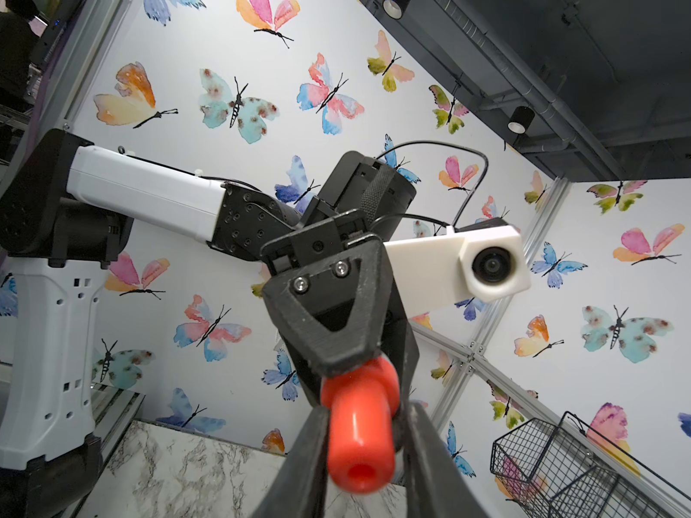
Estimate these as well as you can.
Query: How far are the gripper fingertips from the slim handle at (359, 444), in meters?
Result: 0.026
